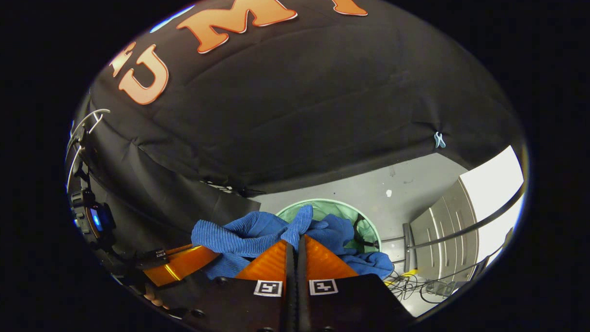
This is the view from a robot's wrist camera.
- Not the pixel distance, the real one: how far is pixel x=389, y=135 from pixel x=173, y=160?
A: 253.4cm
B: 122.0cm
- B
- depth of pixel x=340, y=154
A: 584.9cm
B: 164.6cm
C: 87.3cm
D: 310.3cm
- C
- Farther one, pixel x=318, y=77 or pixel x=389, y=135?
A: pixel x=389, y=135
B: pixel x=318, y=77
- A
